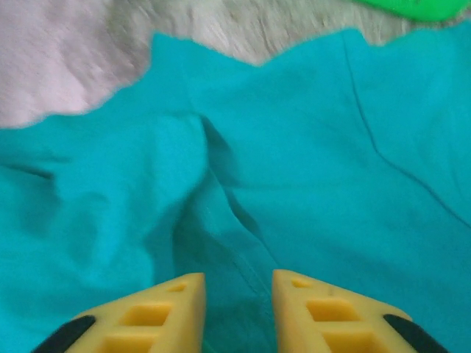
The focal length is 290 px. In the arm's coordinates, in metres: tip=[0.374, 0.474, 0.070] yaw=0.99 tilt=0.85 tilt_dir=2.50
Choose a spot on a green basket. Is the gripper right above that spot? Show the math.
Green basket: pixel (416, 11)
Spot straight below the gripper: (233, 289)
Error right in the image ≈ 0.134 m
Error up in the image ≈ 0.186 m
Image right, in the arm's axes = (cos(yaw), sin(yaw)) = (cos(0.99), sin(0.99)) = (0.549, 0.836)
Image up, in the arm's axes = (-sin(yaw), cos(yaw)) = (-0.836, 0.549)
Move = error right × image right + error up × image up = 0.134 × (0.549, 0.836) + 0.186 × (-0.836, 0.549) = (-0.082, 0.214) m
New position = tip + move = (0.374, 0.474) + (-0.082, 0.214) = (0.292, 0.688) m
Distance to move = √((-0.082)² + 0.214²) = 0.229 m
Lined up (within 0.02 m)? 0.229 ≥ 0.02, so no
